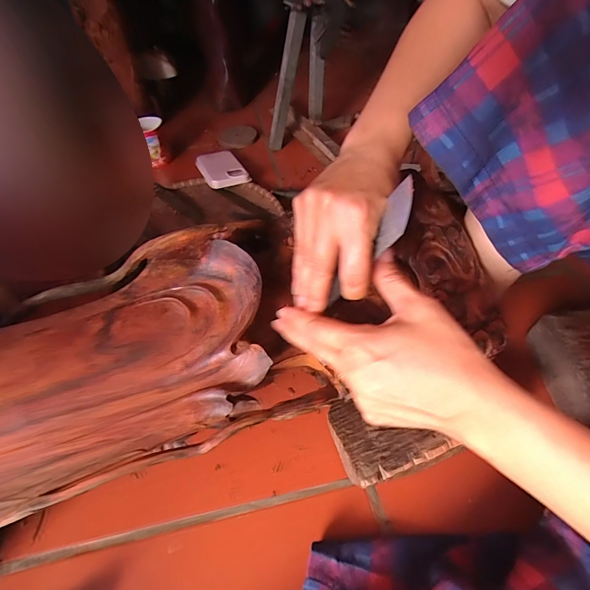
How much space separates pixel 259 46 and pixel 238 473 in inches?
47.25

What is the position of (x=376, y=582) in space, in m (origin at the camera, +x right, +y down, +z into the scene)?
(0.074, 0.261, 0.317)

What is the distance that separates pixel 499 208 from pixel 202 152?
2.449 ft

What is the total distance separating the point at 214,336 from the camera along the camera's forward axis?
29.3 cm

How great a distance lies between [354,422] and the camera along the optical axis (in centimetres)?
38.2

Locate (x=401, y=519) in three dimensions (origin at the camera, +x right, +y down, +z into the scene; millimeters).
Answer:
(112, 236, 365)

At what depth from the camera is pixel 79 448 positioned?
271mm

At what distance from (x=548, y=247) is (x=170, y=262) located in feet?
1.152

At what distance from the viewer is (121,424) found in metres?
0.280

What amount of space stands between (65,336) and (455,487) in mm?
416

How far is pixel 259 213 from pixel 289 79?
0.296 meters

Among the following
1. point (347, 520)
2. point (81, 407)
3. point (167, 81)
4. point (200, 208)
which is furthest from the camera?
point (167, 81)

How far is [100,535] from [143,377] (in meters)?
0.232

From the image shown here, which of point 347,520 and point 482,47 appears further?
point 347,520

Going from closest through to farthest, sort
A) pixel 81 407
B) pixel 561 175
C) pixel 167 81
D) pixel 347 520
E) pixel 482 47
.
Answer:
pixel 482 47, pixel 561 175, pixel 81 407, pixel 347 520, pixel 167 81

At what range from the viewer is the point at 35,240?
2.336ft

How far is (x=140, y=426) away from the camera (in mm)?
285

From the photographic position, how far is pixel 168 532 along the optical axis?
37.4cm

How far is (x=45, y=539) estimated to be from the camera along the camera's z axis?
1.239ft

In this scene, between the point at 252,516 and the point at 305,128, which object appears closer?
the point at 252,516

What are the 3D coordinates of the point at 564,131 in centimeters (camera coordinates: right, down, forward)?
(17.5, -10.6, 22.0)

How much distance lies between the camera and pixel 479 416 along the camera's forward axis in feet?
0.662

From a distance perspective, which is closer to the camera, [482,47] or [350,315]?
[482,47]
